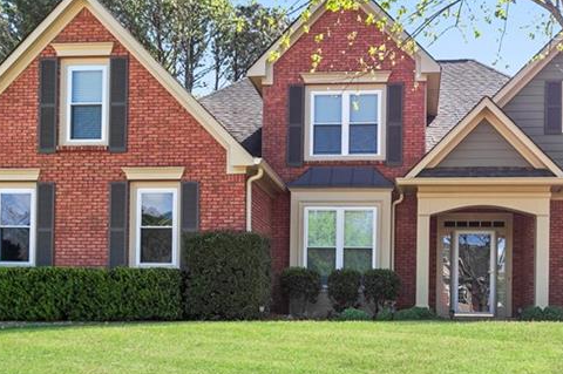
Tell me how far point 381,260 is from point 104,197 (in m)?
5.77

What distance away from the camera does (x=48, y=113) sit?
55.9 ft

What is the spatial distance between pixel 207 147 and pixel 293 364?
8031 mm

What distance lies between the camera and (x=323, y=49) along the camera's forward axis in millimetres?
17814

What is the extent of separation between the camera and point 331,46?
1767 centimetres

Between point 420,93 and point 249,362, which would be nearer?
point 249,362

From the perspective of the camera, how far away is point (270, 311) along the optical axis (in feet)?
53.5

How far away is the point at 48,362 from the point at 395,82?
10.5 meters

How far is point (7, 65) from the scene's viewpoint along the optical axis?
17.0m

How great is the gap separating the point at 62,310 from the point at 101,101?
4.53 m

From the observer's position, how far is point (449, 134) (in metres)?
16.4

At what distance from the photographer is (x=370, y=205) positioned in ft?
56.3

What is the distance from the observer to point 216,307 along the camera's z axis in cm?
1432

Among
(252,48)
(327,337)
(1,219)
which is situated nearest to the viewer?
(327,337)

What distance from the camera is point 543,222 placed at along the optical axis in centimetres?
1607

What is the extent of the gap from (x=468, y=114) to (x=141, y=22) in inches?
770

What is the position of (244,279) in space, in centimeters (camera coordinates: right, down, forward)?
(-63, 162, 1430)

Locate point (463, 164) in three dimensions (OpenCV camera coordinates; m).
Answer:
(3.75, -0.46, 16.39)

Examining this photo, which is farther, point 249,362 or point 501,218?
point 501,218

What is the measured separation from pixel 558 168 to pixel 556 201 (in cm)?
113

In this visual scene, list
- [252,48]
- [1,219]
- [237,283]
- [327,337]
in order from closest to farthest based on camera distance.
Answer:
[327,337] < [237,283] < [1,219] < [252,48]

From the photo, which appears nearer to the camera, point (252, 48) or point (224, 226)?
point (224, 226)

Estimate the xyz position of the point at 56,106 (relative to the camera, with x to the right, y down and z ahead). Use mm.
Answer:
(-4515, -1642, 17026)
